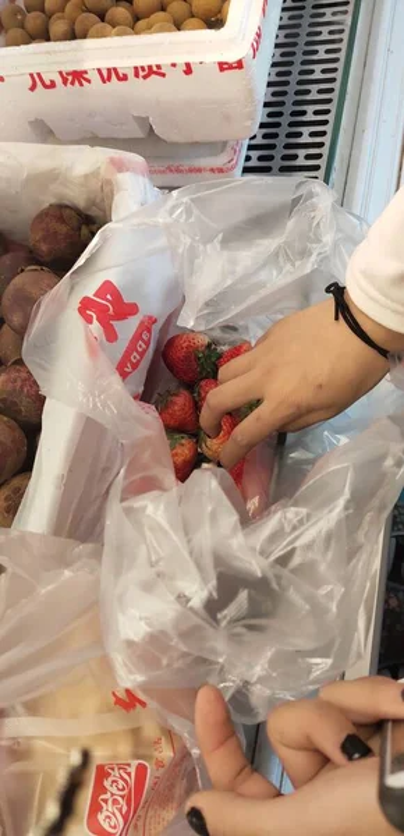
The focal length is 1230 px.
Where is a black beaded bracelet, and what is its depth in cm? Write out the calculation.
Position in the image: (351, 318)
Endpoints: (328, 284), (385, 358)
Size in pixels = sqrt((385 - 328)**2 + (358 - 284)**2) = 93 px
Actual size ~ 7.0 cm
Distance = focal length * actual size / size in pixels = 1230 * 7.0 / 93 = 92.6 cm
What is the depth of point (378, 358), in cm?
93.2
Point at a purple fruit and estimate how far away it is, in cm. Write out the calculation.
Position in the image: (60, 234)
Endpoints: (31, 245), (92, 222)
Size in pixels = sqrt((92 - 31)**2 + (245 - 222)**2) = 65 px
Actual size ~ 6.1 cm
Distance = focal length * actual size / size in pixels = 1230 * 6.1 / 65 = 115.4 cm
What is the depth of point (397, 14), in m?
1.276
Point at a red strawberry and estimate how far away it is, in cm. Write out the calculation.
Position in the image: (191, 357)
Endpoints: (163, 349), (216, 367)
Size in pixels = sqrt((216 - 163)**2 + (367 - 349)**2) = 56 px
Actual size ~ 5.0 cm
Distance = focal length * actual size / size in pixels = 1230 * 5.0 / 56 = 109.8 cm
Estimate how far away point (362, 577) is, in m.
0.910
